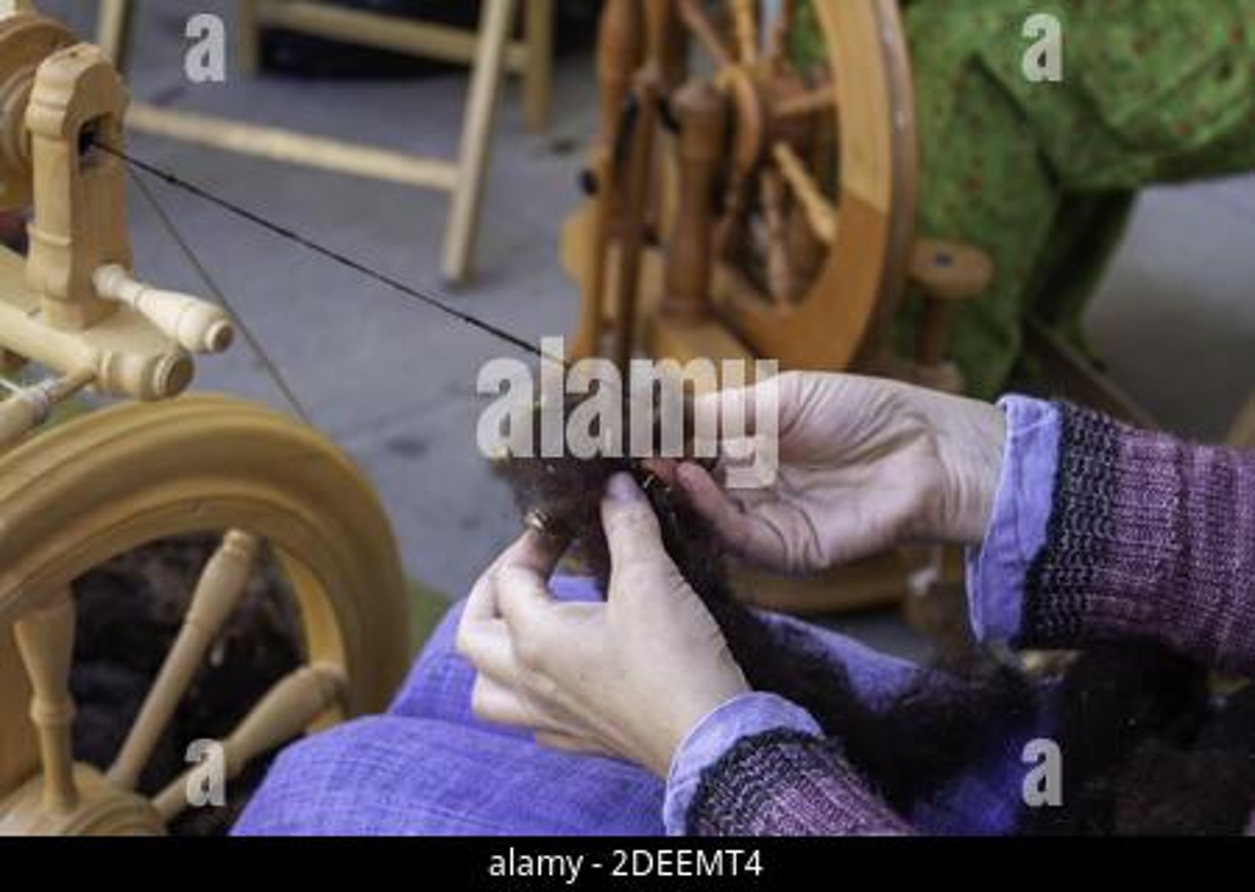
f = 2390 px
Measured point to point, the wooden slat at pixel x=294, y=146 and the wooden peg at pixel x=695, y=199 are 0.70 m apart.
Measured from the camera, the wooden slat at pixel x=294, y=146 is 2.36 m away.
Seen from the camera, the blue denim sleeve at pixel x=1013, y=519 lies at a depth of 1.14 m.
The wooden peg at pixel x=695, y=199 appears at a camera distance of 1.78 m.
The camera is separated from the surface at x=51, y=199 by 1.04 m.
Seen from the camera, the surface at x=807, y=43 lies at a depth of 1.83 m.
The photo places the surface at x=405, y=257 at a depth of 2.44 m.
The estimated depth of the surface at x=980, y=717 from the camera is 1.19 m.
